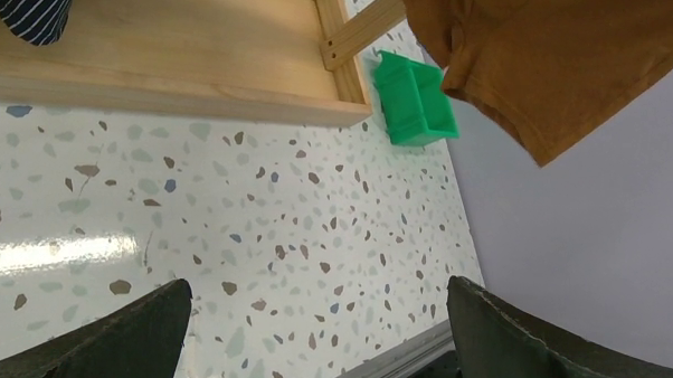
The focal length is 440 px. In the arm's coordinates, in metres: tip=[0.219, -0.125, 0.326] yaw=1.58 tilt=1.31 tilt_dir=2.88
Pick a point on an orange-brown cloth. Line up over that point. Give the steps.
Orange-brown cloth: at (551, 31)
Where the gripper would land: (63, 333)
Offset right in the picture ~ 0.211 m
Offset up in the picture ~ 0.222 m
Picture right, in the arm's axes = (cos(yaw), sin(yaw)) = (cos(1.58), sin(1.58)) = (-0.009, 1.000)
Picture up, in the arm's axes = (-sin(yaw), cos(yaw)) = (-1.000, -0.009)
Move = offset right * picture right + offset up * picture up = 0.211 * (-0.009, 1.000) + 0.222 * (-1.000, -0.009) = (-0.224, 0.209) m
Target = tip + move = (0.219, -0.125) + (-0.224, 0.209) = (-0.005, 0.084) m
Length of the move = sqrt((-0.224)**2 + 0.209**2) = 0.306 m
Already lined up (within 0.02 m)? 0.306 >= 0.02, so no
